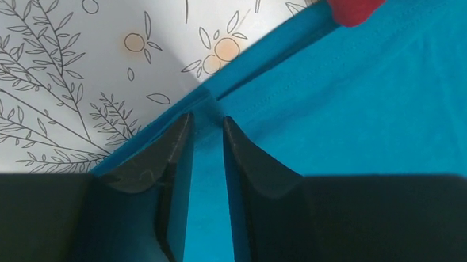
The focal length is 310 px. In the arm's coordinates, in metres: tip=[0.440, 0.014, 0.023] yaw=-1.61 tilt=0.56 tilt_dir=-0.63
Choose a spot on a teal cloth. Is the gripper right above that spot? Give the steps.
Teal cloth: at (367, 98)
Where the gripper would land: (204, 120)
Gap right in the image: about 0.103 m
Gap up in the image: about -0.005 m (as if seen from straight overhead; perspective puts the point's pixel above the landing spot)
Image right, in the arm's axes = (cos(yaw), sin(yaw)) = (cos(-1.61), sin(-1.61)) = (-0.039, -0.999)
Image up, in the arm's axes = (-sin(yaw), cos(yaw)) = (0.999, -0.039)
Move = gap right * image right + gap up * image up = 0.103 * (-0.039, -0.999) + (-0.005) * (0.999, -0.039) = (-0.009, -0.103) m
New position = tip + move = (0.440, 0.014) + (-0.009, -0.103) = (0.431, -0.089) m
Length of the move = sqrt((-0.009)^2 + (-0.103)^2) = 0.103 m
Lined up (within 0.02 m)? 0.103 >= 0.02, so no
